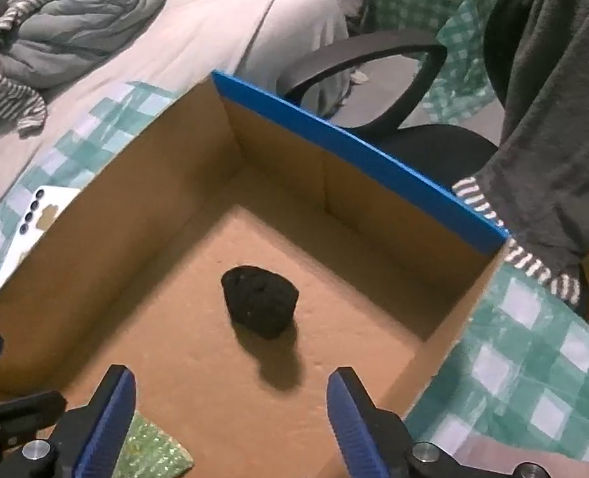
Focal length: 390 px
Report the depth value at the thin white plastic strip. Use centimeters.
There isn't a thin white plastic strip in this view.
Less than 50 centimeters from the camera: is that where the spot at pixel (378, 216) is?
yes
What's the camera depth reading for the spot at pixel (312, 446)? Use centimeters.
24.7 centimeters
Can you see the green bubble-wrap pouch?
yes
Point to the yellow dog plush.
I can't spot any yellow dog plush.
